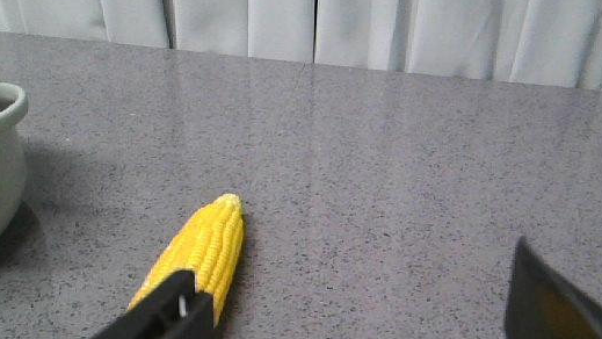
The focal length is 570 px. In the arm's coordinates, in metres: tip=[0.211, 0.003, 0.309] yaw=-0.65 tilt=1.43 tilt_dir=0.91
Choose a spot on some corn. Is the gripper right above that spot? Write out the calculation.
Corn: at (205, 249)
Going straight down, the gripper lands: below the picture
Offset right in the picture ≈ -0.090 m
Offset up in the picture ≈ 0.209 m
Picture right, in the arm's axes = (cos(yaw), sin(yaw)) = (cos(-0.65), sin(-0.65)) = (0.796, -0.605)
Picture up, in the arm's axes = (-sin(yaw), cos(yaw)) = (0.605, 0.796)
Move = offset right · picture right + offset up · picture up = -0.090 · (0.796, -0.605) + 0.209 · (0.605, 0.796) = (0.055, 0.221) m
New position = tip + move = (0.211, 0.003) + (0.055, 0.221) = (0.266, 0.224) m
Distance to move = √(0.055² + 0.221²) = 0.228 m
Lined up (within 0.02 m)? 0.228 ≥ 0.02, so no
